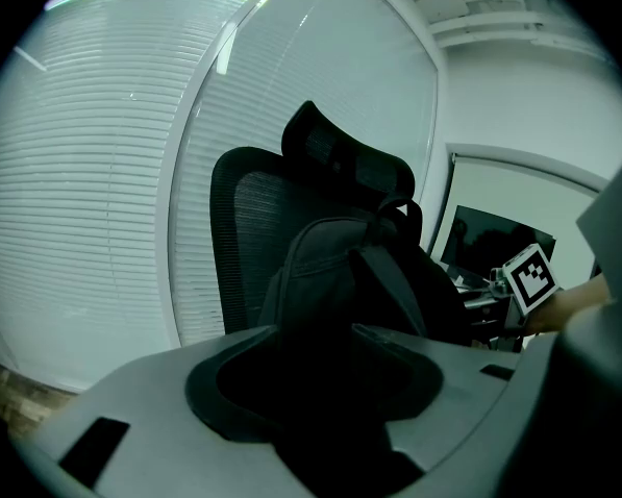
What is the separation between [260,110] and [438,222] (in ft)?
5.258

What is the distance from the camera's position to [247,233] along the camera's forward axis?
24.7 centimetres

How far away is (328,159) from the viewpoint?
0.976 ft

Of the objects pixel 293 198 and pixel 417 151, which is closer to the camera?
pixel 293 198

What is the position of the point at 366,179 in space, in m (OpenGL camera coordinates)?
(0.133, 0.169, -0.350)

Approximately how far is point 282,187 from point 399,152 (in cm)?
73.8

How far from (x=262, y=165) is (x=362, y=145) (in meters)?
0.275

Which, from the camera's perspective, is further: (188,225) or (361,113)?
(361,113)

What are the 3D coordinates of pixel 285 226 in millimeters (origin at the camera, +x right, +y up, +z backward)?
(-45, 41, -282)

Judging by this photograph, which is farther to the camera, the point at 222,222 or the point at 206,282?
the point at 206,282

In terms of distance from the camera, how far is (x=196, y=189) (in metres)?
0.316

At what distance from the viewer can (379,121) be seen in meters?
0.532

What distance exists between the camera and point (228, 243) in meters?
0.230

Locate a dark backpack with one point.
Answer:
(330, 269)

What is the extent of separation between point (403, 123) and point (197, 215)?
0.990 meters

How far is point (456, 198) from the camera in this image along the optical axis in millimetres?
1014

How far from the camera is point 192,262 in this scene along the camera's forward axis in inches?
14.18

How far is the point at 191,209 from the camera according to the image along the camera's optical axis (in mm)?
325
